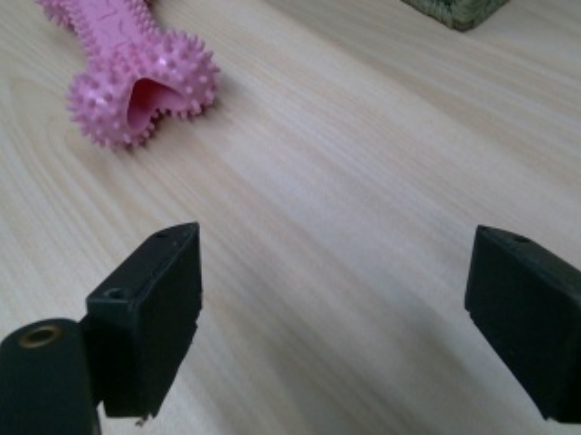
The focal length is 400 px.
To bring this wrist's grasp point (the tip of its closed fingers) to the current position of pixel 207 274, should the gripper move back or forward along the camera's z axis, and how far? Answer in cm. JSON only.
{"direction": "forward", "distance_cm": 2.5}

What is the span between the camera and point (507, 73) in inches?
6.32

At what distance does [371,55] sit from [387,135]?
0.144 ft

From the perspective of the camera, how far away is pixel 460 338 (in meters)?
0.118

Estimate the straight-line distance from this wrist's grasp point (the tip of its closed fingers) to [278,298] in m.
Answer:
0.031

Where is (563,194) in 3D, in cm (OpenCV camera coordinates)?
(9.5, -0.8, 13.5)

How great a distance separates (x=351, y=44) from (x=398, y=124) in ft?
0.162

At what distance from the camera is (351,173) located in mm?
148

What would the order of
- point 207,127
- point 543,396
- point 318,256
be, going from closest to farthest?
point 543,396 < point 318,256 < point 207,127

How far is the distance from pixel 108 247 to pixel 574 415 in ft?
0.470

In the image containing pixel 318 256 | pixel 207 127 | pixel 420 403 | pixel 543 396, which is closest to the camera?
pixel 543 396

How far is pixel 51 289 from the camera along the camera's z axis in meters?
0.142

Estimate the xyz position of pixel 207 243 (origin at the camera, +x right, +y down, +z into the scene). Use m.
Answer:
(-0.030, 0.009, 0.142)

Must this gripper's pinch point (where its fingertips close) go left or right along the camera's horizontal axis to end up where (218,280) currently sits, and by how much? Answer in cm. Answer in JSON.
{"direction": "left", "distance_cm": 3.5}

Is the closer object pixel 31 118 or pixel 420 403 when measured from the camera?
pixel 420 403

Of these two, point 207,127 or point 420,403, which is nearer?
point 420,403

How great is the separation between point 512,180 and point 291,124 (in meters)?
0.086

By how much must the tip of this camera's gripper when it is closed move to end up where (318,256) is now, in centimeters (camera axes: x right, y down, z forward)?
(-0.1, 0.7, 2.3)

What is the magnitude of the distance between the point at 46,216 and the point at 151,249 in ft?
0.331

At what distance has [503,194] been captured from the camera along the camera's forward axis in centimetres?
13.7

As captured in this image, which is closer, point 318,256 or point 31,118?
point 318,256

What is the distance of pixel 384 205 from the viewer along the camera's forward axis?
141 millimetres

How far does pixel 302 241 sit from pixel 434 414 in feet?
0.216

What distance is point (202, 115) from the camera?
0.556ft

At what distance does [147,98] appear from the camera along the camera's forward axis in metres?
0.156

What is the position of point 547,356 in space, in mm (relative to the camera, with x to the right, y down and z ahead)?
(46, 25, 70)

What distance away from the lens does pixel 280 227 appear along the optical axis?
142 millimetres
